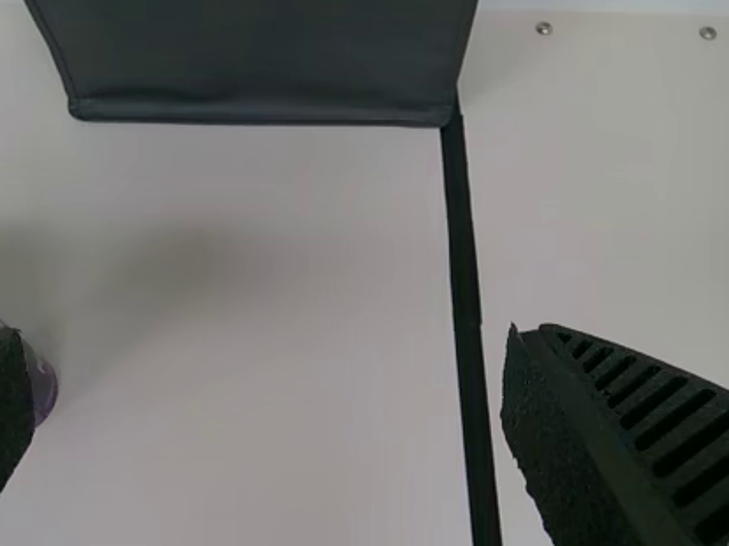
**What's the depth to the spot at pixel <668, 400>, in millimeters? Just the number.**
92

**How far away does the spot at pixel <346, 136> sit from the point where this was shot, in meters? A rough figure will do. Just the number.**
0.54

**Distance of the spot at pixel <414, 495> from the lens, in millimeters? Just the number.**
420

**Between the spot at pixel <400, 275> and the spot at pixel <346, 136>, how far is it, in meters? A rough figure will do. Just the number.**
0.12

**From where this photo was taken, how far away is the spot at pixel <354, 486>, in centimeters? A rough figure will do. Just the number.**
42

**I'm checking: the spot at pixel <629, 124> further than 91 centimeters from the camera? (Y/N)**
N

